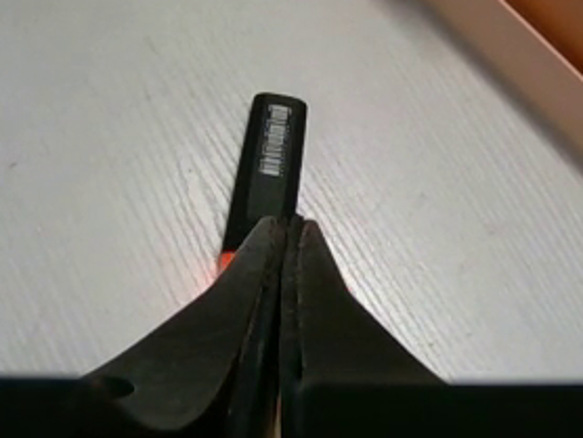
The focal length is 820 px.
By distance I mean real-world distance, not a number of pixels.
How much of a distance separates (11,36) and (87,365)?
0.478 ft

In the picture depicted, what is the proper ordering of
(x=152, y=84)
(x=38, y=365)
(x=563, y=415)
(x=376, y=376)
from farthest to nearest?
(x=152, y=84), (x=38, y=365), (x=376, y=376), (x=563, y=415)

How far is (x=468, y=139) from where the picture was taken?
0.369 metres

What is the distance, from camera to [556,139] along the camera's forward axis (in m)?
0.374

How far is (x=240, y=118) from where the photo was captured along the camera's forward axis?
0.358 metres

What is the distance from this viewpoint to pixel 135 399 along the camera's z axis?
0.242 feet

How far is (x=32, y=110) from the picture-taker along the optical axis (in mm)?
347

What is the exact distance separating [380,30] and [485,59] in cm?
5.2

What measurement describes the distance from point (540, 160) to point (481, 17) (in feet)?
0.231

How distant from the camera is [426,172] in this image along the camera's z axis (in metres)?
0.362

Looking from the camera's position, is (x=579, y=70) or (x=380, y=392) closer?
(x=380, y=392)

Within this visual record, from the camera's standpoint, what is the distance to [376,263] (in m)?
0.347

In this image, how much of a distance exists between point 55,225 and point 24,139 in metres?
0.040

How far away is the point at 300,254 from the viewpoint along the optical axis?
127 mm

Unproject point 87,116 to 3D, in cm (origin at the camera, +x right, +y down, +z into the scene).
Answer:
(-8.7, -4.4, 35.0)

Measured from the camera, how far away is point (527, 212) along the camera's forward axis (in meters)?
0.362

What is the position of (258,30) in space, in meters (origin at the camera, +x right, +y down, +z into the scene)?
(-0.015, -0.086, 0.371)

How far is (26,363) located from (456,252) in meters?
0.179

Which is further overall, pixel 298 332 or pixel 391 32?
pixel 391 32

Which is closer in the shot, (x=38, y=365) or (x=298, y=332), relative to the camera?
(x=298, y=332)

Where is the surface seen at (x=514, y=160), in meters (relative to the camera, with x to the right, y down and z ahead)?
(0.102, -0.027, 0.369)

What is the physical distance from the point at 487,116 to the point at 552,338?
10.3 cm

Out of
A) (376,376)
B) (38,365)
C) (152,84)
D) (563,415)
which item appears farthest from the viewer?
(152,84)
